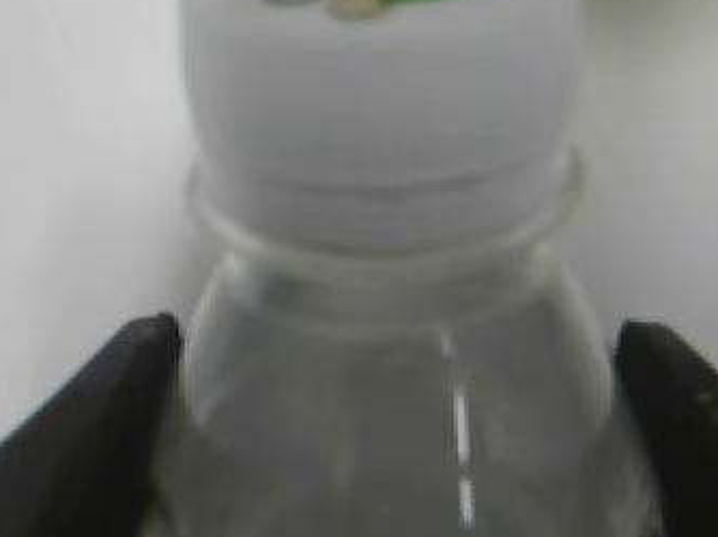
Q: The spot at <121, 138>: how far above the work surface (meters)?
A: About 0.000 m
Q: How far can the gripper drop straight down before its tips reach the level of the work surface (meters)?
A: About 0.056 m
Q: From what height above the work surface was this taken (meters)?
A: About 0.172 m
